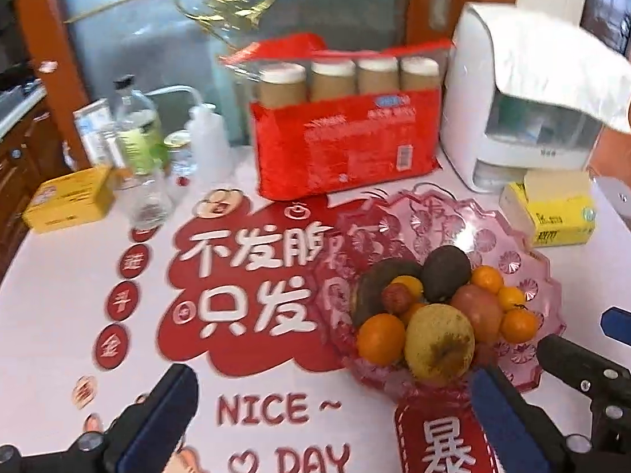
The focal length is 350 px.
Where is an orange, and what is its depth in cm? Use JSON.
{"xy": [380, 336], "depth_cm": 28.9}
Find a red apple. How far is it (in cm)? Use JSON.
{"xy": [478, 310], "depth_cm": 32.0}
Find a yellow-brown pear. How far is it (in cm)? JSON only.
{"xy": [441, 341], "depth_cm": 27.4}
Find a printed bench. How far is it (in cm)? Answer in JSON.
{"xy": [46, 330], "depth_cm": 36.3}
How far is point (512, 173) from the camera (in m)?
0.468
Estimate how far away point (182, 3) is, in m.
0.403
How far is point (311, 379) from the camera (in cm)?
34.1
